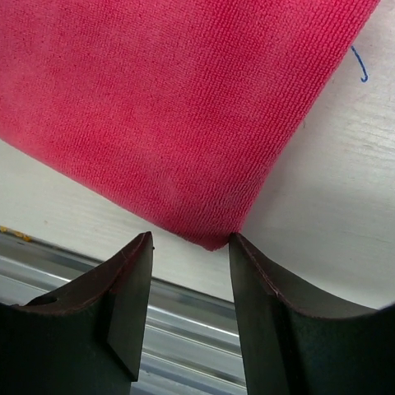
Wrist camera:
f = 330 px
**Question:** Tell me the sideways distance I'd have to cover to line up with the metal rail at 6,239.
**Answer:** The side-to-side move that centers the gripper on the metal rail at 6,239 is 0.123 m left.

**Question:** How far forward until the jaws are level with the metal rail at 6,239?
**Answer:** In the pointing direction, the distance still to close between the jaws and the metal rail at 6,239 is 0.036 m.

